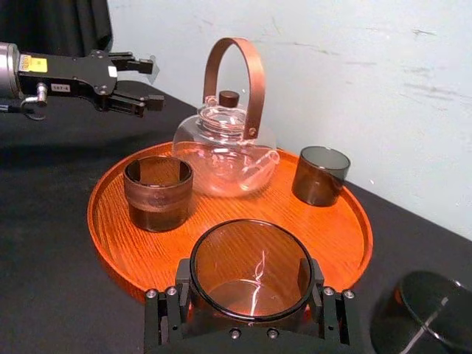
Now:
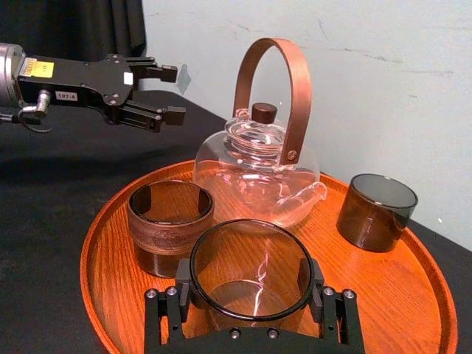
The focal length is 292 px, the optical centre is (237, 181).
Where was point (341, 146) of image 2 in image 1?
[295, 126]
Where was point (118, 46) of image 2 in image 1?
[84, 36]
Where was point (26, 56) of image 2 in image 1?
[20, 53]
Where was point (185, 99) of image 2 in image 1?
[154, 88]
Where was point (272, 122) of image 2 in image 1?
[236, 106]
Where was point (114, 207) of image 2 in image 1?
[107, 182]
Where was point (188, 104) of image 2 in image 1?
[158, 93]
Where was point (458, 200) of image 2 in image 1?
[384, 164]
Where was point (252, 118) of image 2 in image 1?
[219, 103]
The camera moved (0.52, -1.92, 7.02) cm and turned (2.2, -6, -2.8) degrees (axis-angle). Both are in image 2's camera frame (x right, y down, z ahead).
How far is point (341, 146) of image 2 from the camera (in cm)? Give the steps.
In image 1: (295, 126)
Lens distortion: small
Without the rotation = (295, 126) rotated by (-2.2, 6, 2.8) degrees = (330, 140)
Parallax in x = 330 - 341 = -11 px
Pixels from centre = 330 - 237 = 93 px
Depth = (focal length × move right - pixels from centre × move ahead) / parallax = (292 × 0.52 - 93 × 7.02) / (-11) = (151.84 - 652.86) / (-11) = -501.02 / (-11) = 45.5 cm
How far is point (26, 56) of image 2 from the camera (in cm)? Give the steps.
In image 1: (20, 53)
Lens distortion: small
Without the rotation = (20, 53) rotated by (-2.2, 6, 2.8) degrees = (73, 65)
Parallax in x = 73 - 26 = 47 px
Pixels from centre = 73 - 237 = -164 px
Depth = (focal length × move right - pixels from centre × move ahead) / parallax = (292 × 0.52 - (-164) × 7.02) / 47 = (151.84 - (-1151.28)) / 47 = 1303.12 / 47 = 27.7 cm
